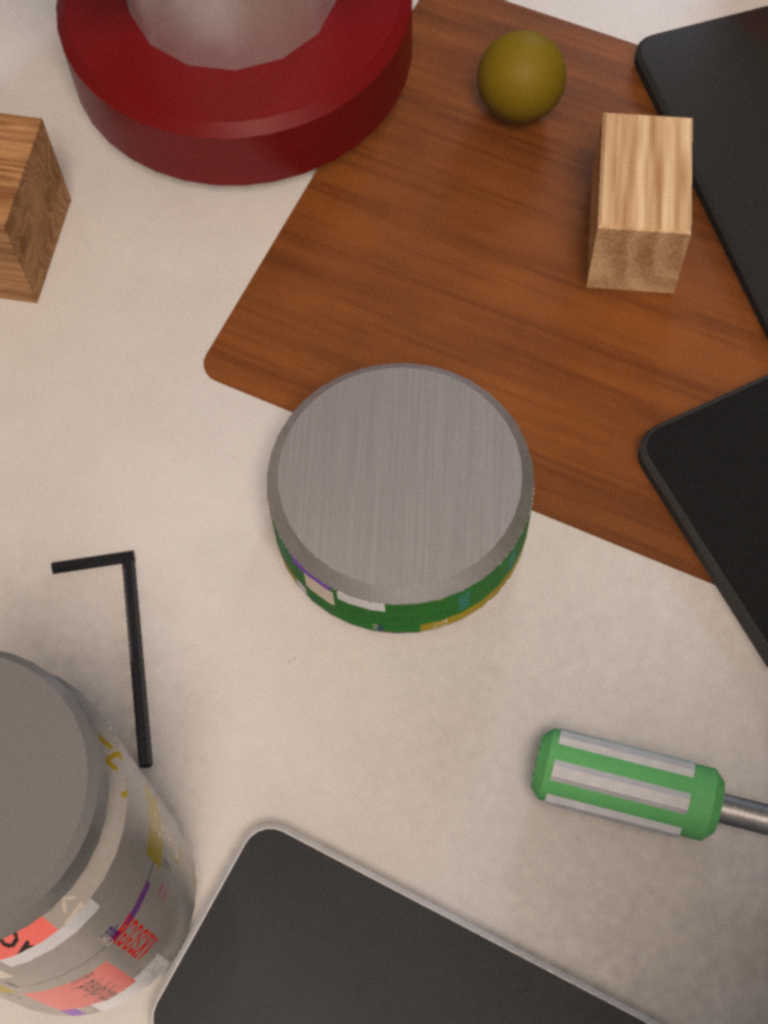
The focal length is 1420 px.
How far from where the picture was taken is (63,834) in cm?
30.1

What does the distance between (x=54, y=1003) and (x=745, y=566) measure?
0.248 meters

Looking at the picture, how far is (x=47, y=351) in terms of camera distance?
0.511m

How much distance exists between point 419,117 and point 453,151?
0.069 feet

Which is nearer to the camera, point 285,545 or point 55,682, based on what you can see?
point 55,682

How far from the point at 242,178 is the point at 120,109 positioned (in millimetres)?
50

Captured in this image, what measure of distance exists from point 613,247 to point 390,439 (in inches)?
4.34

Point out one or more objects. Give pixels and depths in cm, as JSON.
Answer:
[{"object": "screwdriver", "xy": [638, 787], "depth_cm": 41.6}, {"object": "ball", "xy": [521, 76], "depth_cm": 52.0}]

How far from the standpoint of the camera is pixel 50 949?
32.0 cm

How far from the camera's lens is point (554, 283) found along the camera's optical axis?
0.518 metres

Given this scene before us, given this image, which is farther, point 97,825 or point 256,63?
point 256,63

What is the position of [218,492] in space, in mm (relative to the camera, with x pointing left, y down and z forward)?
(57, -7, 486)

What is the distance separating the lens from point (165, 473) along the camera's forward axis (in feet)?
1.605

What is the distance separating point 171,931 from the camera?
0.399m

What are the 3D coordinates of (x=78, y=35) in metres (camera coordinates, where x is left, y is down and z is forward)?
(0.113, -0.176, 0.526)

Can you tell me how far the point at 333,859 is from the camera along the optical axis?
1.394 ft

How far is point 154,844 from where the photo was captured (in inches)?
14.06

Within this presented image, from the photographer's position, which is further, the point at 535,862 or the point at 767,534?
the point at 767,534
